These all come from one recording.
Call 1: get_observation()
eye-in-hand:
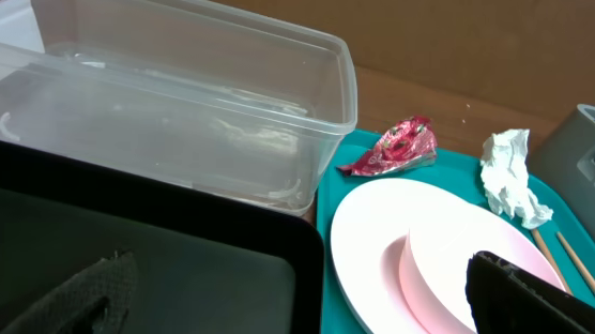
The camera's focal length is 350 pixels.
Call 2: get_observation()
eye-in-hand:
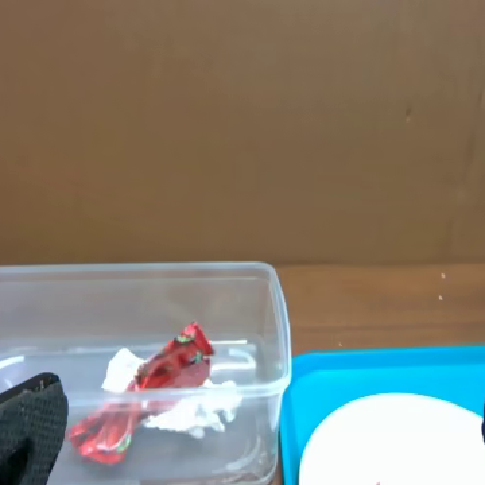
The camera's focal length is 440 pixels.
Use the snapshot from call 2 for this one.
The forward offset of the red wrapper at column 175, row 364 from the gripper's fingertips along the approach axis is 21.9 centimeters.
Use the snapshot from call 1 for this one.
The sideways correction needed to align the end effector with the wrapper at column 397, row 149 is 10.7 centimeters right.
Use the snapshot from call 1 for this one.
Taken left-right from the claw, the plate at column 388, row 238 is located 7.6 centimeters right.
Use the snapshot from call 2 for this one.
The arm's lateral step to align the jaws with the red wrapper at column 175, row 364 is 8.7 centimeters left.
